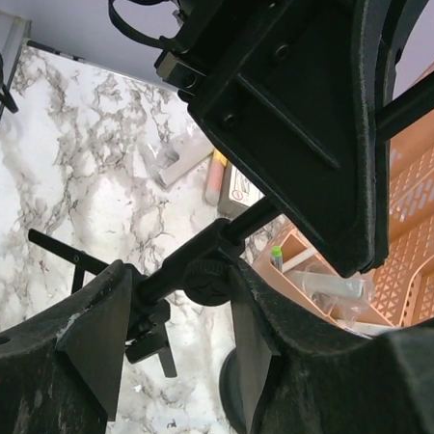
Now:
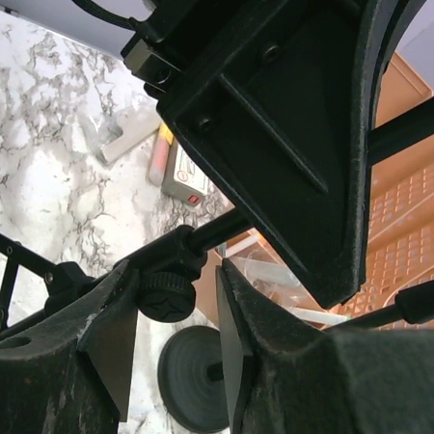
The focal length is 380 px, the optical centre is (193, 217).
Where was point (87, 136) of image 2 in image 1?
[146, 162]
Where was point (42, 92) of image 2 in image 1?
[106, 125]
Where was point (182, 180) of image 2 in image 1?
[237, 199]
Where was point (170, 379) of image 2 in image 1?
[232, 392]
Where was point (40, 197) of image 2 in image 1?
[105, 219]
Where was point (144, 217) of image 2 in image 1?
hidden
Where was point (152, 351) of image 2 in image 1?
[214, 364]
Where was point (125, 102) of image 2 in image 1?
[181, 129]
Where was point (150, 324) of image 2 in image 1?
[211, 337]
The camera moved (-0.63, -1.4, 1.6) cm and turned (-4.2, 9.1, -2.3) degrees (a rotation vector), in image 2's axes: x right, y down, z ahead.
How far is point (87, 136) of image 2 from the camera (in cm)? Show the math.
Same point in image 1: (146, 162)
Lens distortion: small
Corrected for the turn = (146, 162) rotated by (4.2, -9.1, 2.3) degrees = (85, 128)
Shift in y = 128 - 136 = -8 px, too small to triangulate
Depth by eye ≈ 49.1 cm
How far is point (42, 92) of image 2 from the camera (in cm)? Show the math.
Same point in image 1: (106, 125)
Lens distortion: small
Corrected for the turn = (106, 125) rotated by (4.2, -9.1, 2.3) degrees = (41, 84)
Shift in y = 84 - 92 = -8 px, too small to triangulate
Depth by eye ≈ 48.7 cm
